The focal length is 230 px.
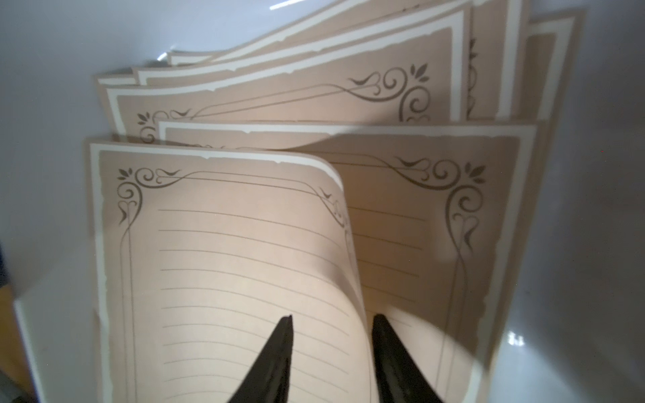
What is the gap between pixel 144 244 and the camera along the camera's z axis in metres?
0.131

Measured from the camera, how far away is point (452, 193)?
90mm

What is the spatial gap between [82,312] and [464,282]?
7.65 inches

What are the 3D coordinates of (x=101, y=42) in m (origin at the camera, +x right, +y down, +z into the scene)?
(-0.113, -0.074, 0.113)

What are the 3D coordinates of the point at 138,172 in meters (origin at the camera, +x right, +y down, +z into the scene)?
(-0.105, -0.014, 0.125)

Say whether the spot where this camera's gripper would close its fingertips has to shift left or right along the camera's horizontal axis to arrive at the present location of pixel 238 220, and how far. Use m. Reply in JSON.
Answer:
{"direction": "left", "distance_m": 0.048}

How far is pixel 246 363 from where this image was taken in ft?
0.420

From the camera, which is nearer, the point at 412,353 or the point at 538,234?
the point at 538,234

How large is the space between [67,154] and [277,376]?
0.462 feet

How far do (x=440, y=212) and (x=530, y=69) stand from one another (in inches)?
2.08

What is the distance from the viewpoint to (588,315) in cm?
8.0

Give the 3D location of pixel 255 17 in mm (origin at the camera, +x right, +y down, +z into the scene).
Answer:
(-34, -80, 107)

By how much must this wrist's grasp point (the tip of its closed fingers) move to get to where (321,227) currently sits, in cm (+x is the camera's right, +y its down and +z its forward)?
(-0.3, -3.8, 1.4)

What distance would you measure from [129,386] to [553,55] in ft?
0.833

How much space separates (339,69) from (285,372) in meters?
0.114

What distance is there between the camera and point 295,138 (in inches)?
4.27

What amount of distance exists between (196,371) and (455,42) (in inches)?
7.91

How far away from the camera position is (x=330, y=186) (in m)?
0.104

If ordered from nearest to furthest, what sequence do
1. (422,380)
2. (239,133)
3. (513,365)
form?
(422,380) → (513,365) → (239,133)

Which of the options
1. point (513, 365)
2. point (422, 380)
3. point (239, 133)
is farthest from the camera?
point (239, 133)

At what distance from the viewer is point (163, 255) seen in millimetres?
131

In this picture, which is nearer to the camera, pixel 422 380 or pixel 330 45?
pixel 422 380

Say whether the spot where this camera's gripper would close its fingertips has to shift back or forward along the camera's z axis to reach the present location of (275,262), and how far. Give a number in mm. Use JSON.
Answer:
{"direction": "forward", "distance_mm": 23}

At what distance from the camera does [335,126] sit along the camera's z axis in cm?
10.1

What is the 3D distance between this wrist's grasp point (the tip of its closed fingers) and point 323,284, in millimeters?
20

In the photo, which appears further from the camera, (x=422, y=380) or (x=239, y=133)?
(x=239, y=133)

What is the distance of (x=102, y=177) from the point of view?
0.398 feet
